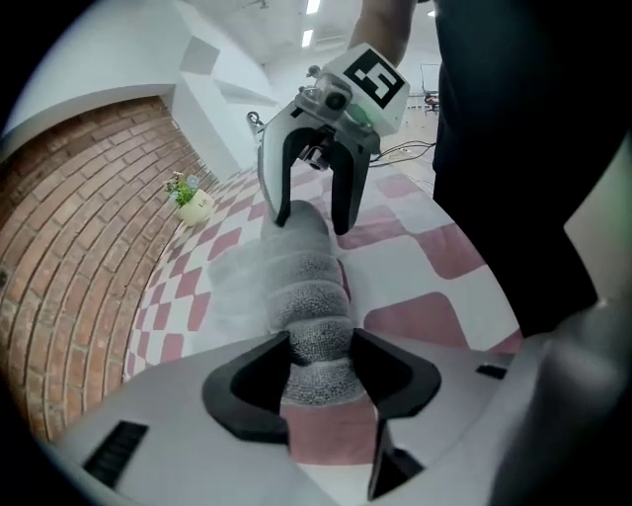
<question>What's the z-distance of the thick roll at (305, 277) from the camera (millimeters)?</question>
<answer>approximately 105 millimeters</answer>
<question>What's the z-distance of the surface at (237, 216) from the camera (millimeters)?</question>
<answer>approximately 328 millimeters</answer>
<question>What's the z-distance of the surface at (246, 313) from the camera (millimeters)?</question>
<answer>approximately 150 millimeters</answer>
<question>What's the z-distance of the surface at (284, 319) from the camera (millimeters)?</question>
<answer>approximately 97 millimeters</answer>
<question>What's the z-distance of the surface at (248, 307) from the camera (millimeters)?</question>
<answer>approximately 152 millimeters</answer>
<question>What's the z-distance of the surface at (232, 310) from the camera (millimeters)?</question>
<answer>approximately 169 millimeters</answer>
